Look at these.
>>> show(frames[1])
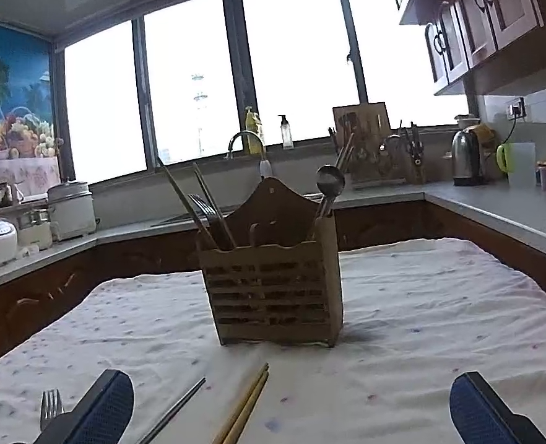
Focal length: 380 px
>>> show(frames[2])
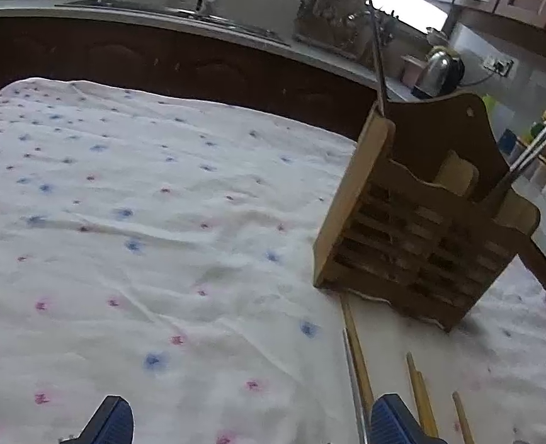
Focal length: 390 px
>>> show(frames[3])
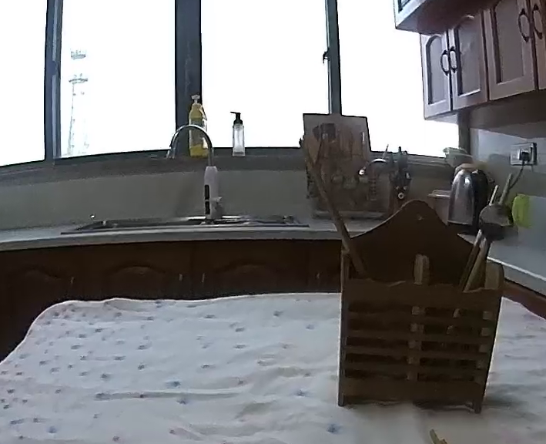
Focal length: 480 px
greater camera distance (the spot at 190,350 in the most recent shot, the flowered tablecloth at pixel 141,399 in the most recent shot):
the spot at 190,350 in the most recent shot
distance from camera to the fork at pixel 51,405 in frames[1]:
0.31 metres
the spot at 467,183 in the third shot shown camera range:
1.56 metres
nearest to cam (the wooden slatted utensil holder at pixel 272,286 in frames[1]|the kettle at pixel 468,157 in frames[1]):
the wooden slatted utensil holder
